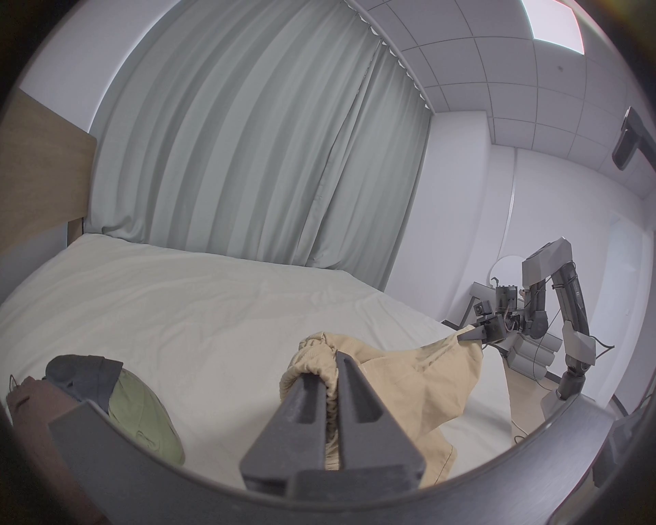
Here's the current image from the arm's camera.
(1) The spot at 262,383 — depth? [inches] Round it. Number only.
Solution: 12
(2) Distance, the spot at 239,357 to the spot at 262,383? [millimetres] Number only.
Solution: 84
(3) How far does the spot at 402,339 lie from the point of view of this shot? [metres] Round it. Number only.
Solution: 0.65
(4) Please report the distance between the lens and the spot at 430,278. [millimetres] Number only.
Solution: 2017
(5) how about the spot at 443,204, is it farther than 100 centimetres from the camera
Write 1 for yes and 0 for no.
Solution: 1
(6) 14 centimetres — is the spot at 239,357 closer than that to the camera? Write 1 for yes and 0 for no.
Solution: 0
